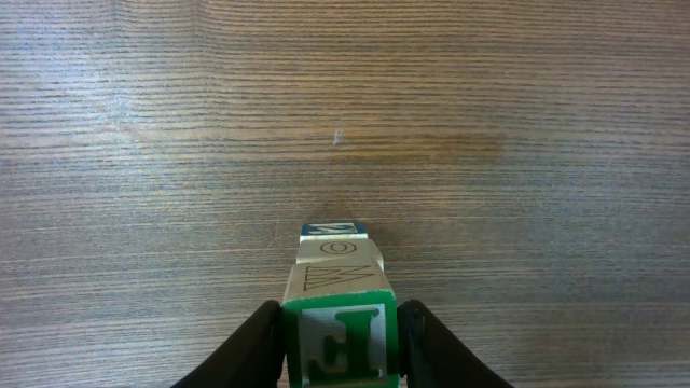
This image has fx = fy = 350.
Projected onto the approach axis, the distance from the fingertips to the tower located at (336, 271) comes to 1.8 cm.
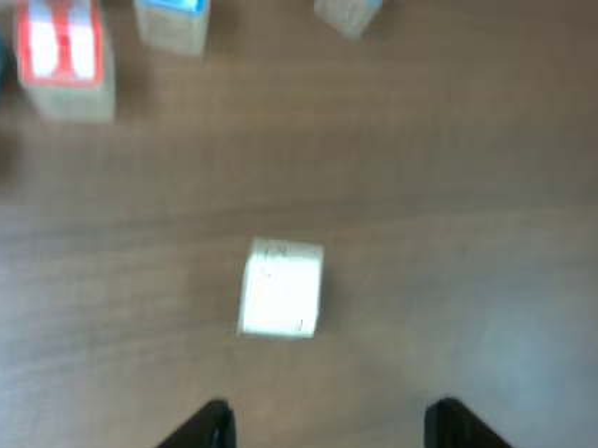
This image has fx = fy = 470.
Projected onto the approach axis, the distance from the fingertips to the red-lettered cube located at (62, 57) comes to 13.2 cm.
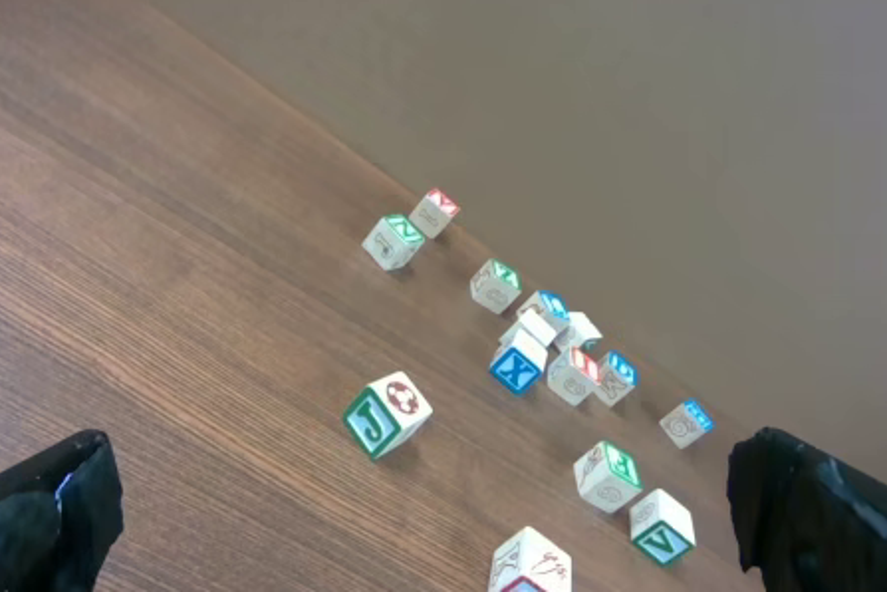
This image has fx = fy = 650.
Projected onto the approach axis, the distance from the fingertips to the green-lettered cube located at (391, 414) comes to 18.6 cm.
